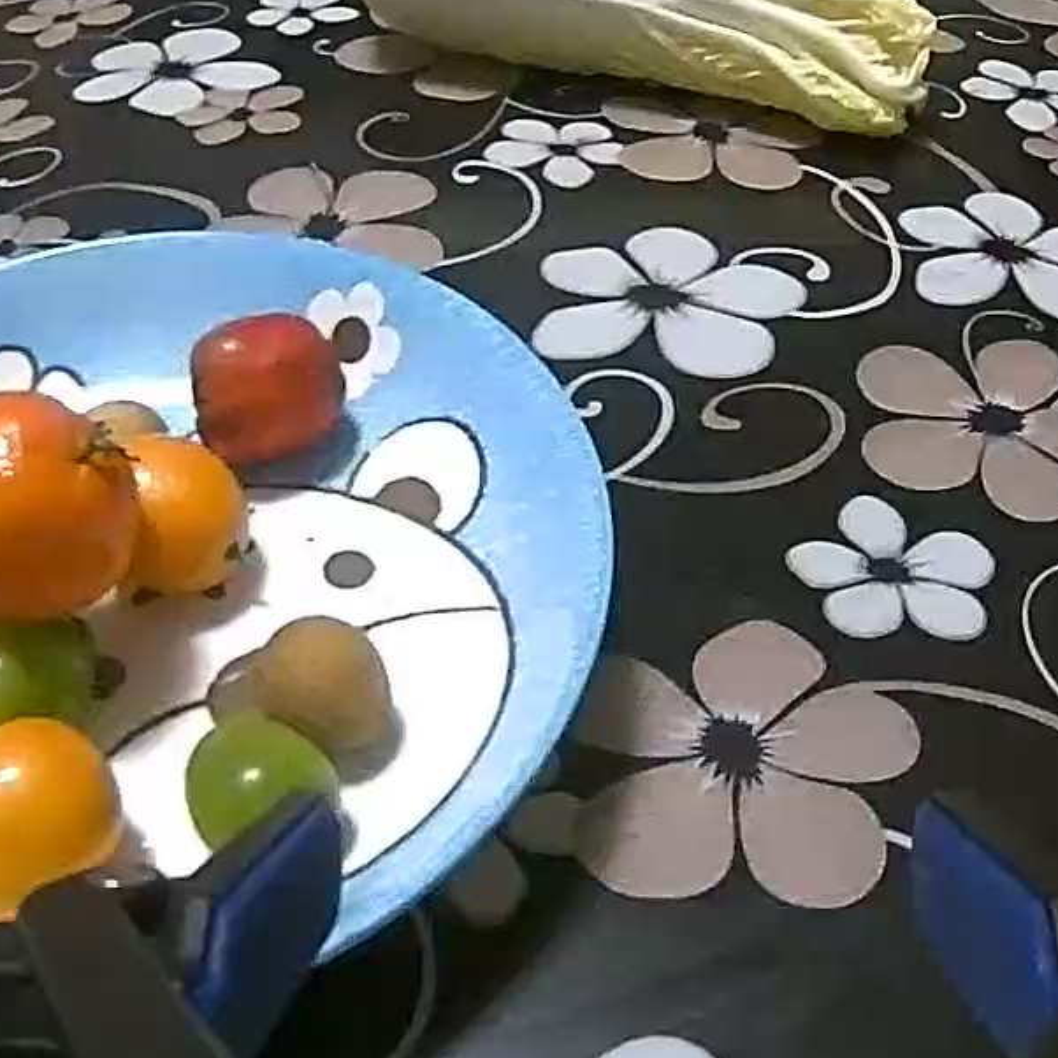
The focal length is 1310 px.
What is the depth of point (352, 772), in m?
0.231
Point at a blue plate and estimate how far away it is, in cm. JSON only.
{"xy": [445, 524], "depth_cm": 27.5}
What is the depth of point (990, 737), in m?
0.254
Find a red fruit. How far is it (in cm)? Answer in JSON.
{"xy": [269, 373], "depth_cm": 27.1}
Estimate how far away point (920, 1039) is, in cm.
20.7
